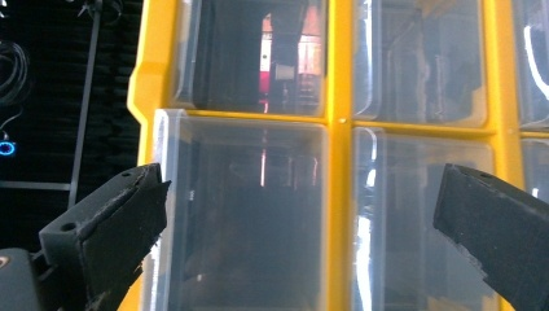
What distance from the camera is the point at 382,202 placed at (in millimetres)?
136

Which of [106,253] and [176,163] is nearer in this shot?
[106,253]

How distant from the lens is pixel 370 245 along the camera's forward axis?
0.135 metres

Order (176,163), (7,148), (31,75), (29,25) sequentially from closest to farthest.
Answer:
(176,163) → (31,75) → (7,148) → (29,25)

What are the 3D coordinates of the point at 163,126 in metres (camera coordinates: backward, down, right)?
(-0.127, -0.013, -0.050)

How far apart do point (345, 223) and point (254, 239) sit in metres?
0.047

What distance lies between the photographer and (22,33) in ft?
6.469

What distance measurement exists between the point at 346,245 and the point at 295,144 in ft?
0.187

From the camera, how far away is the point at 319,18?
16.4 centimetres

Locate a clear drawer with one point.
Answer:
[242, 214]

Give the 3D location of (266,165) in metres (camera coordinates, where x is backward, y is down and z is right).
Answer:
(-0.148, 0.005, -0.004)

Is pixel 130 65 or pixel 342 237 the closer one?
pixel 342 237

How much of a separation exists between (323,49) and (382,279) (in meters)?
0.125

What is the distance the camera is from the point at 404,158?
0.154 metres

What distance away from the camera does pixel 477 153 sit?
0.516ft

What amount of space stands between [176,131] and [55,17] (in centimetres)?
261.9

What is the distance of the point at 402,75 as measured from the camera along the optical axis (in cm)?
16.0

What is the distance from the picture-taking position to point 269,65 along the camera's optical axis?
0.160m
